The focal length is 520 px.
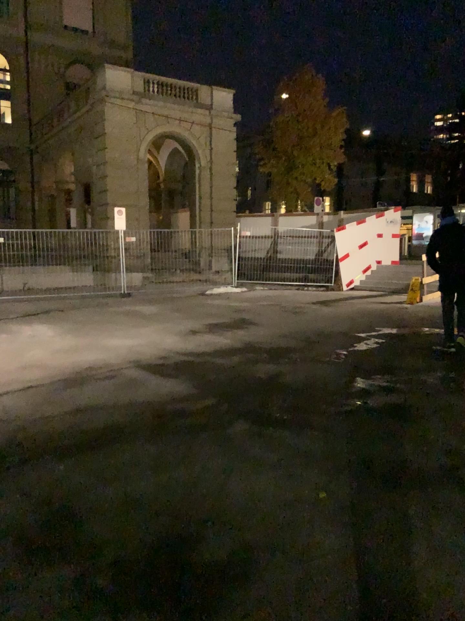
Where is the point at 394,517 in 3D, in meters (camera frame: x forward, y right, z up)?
(2.64, 0.84, -1.09)

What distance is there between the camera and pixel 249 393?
481 centimetres

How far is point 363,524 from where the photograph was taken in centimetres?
258

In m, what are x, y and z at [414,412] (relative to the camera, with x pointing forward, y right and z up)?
(4.15, 1.47, -0.87)

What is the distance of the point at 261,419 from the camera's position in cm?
413

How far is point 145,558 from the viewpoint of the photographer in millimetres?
2352

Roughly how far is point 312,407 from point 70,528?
234 centimetres

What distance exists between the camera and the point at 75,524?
2641mm

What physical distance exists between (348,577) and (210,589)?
59 centimetres

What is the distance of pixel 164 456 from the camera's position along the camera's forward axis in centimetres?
347

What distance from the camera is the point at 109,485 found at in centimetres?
306

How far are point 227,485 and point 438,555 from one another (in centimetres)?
119

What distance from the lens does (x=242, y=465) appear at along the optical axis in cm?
328

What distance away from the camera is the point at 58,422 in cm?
418

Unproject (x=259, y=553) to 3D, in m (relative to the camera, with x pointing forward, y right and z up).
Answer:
(2.37, 0.13, -1.14)
